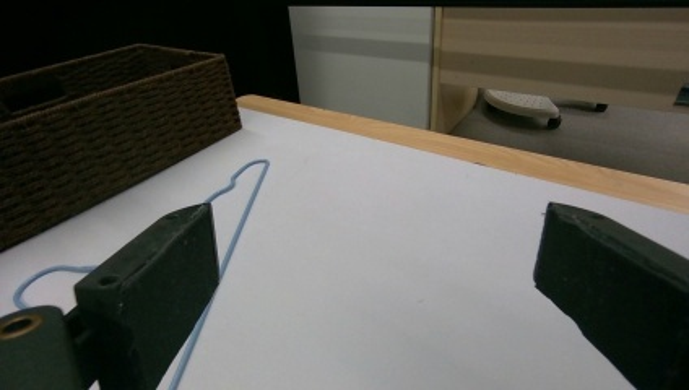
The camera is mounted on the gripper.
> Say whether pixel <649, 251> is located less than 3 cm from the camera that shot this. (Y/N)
N
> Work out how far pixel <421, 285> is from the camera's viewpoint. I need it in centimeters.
Roughly 29.4 cm from the viewpoint.
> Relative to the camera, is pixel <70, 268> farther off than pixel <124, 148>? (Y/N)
N
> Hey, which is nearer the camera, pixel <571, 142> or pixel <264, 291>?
Going with pixel <264, 291>.
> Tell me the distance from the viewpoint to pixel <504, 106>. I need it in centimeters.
It's about 174.3 cm away.
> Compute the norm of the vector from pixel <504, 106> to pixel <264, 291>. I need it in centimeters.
Somewhere around 175.6 cm.
